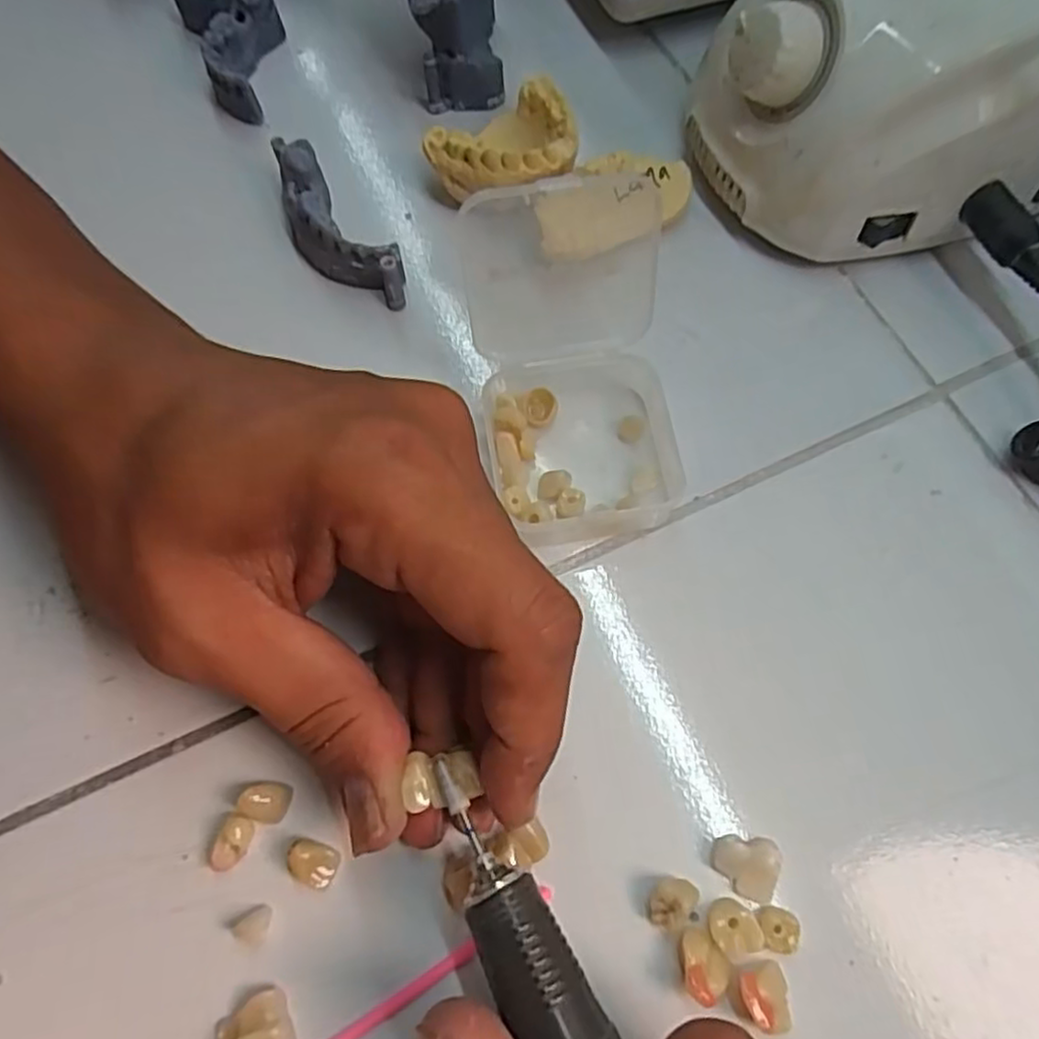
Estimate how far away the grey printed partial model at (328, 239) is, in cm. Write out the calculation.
Edge pixels: (271, 143), (405, 301)
Actual size: about 7.3 cm
Apparent size = sqrt((405 - 271)^2 + (301 - 143)^2) = 207 px
Focal length: about 710 px
Distance = focal length * actual size / apparent size = 710 * 7.3 / 207 = 25.0 cm
